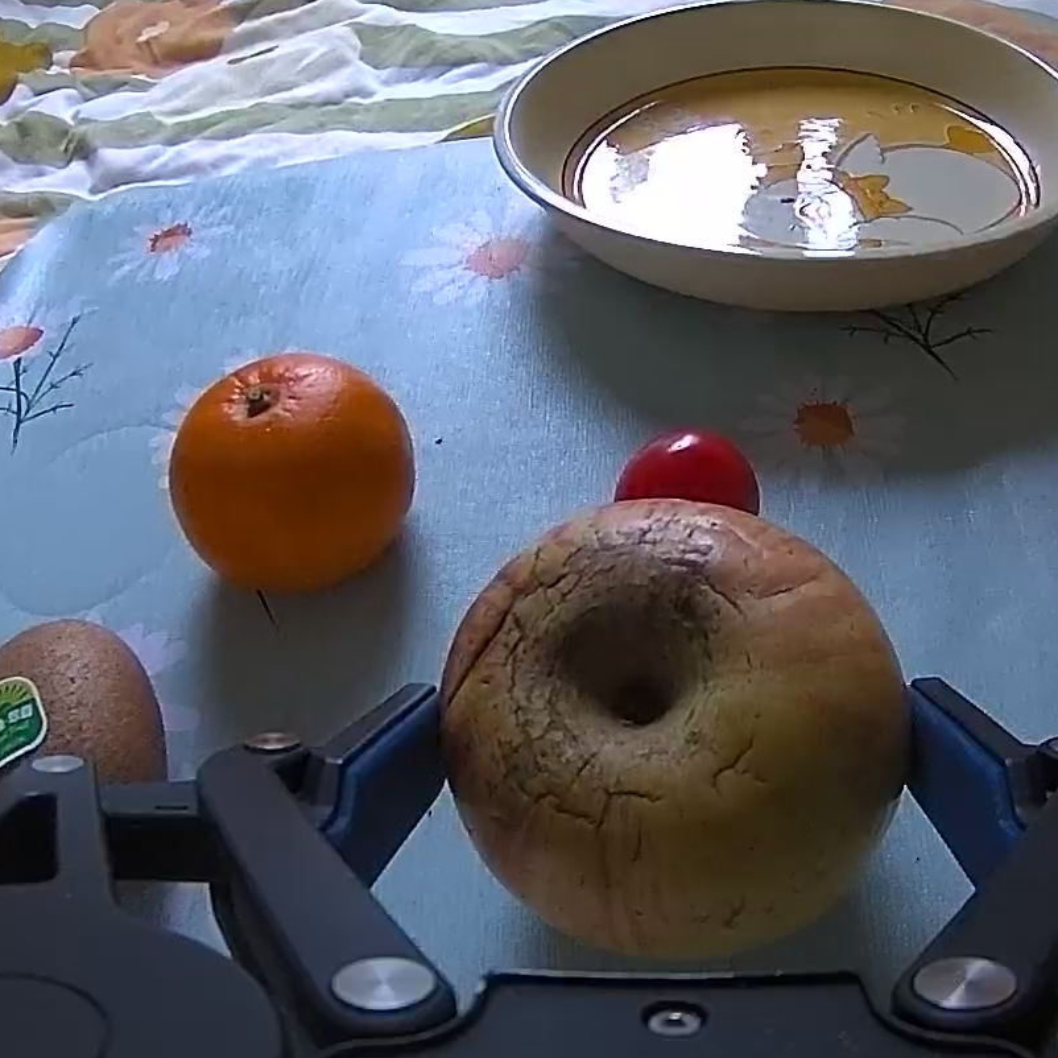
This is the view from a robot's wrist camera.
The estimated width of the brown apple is 2.5 inches.
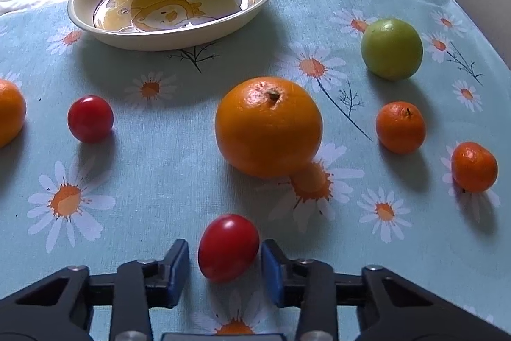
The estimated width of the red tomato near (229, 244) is 1.2 inches.
